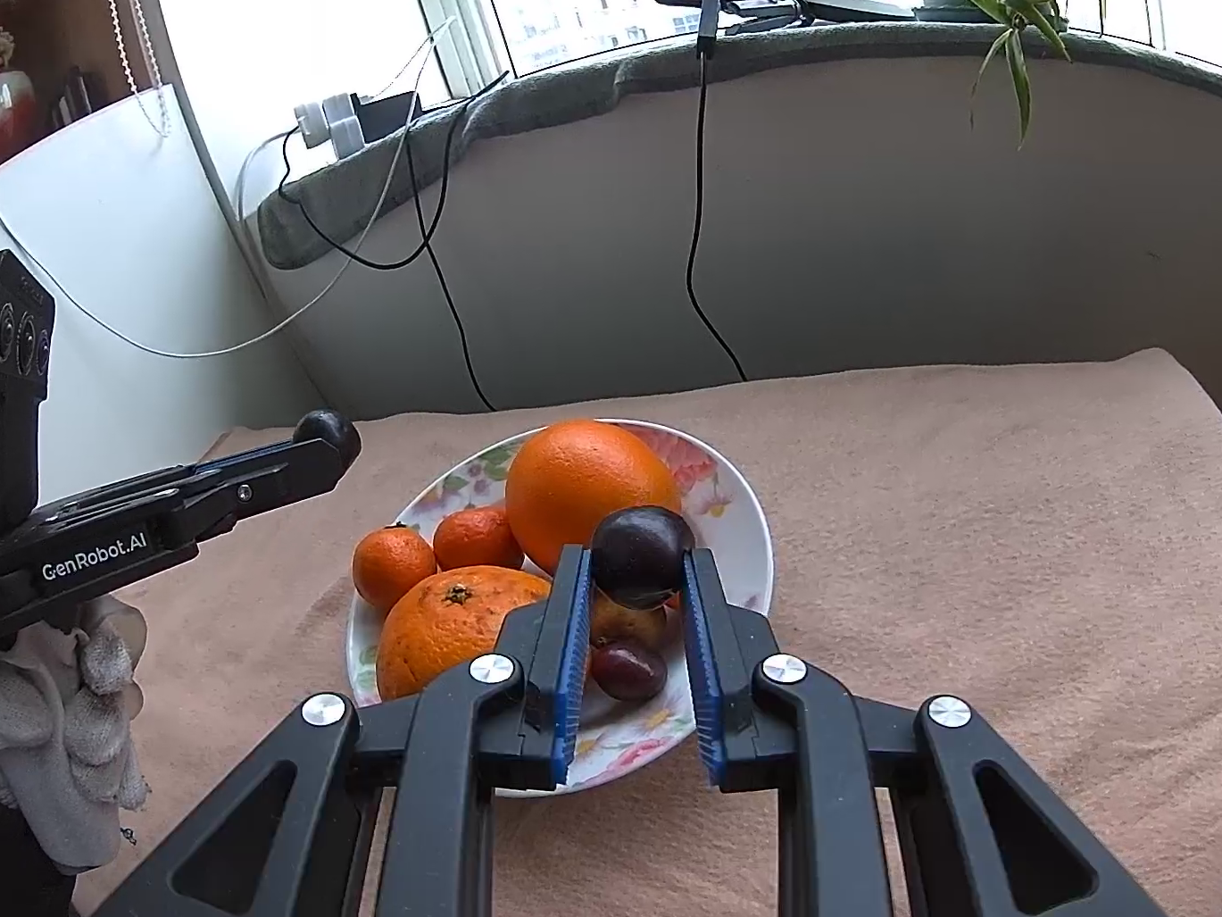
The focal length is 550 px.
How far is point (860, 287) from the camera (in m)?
0.40
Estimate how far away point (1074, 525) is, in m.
0.18
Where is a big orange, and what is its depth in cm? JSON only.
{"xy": [578, 471], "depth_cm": 19.6}
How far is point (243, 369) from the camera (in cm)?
51.1
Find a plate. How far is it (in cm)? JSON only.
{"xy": [618, 737], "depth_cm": 15.5}
